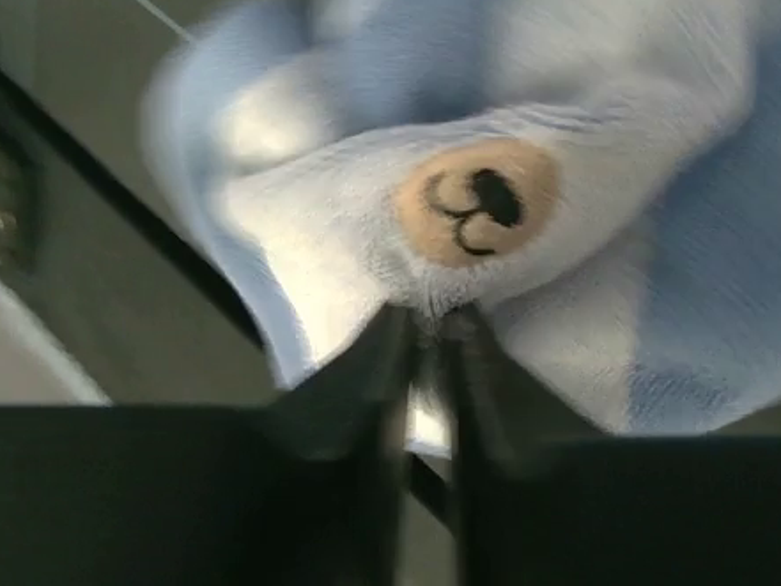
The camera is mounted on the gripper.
Query: Looking down the gripper's axis, how far ahead of the tips is the towel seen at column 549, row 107? Answer in inches. Reply in plain English.
Result: About 1.0 inches, forward only.
Query: Where does the towel sit, left or right, with respect to the gripper? Reply in plain English.
Result: I'm going with right.
